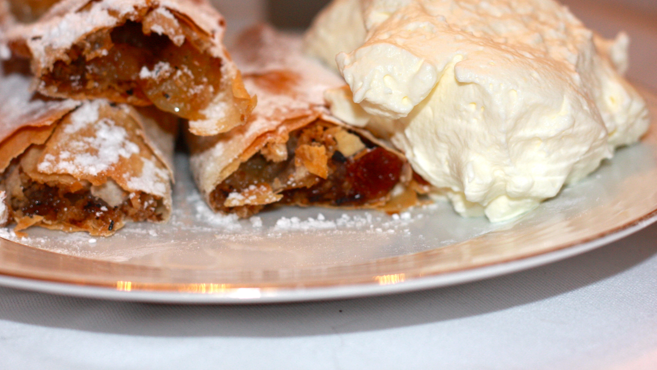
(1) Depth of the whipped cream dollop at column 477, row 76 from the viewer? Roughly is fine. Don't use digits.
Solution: two hundred ninety millimetres
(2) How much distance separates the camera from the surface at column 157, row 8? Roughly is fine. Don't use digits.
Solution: three hundred seventeen millimetres
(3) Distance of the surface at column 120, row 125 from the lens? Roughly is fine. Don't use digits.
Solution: three hundred twenty-two millimetres
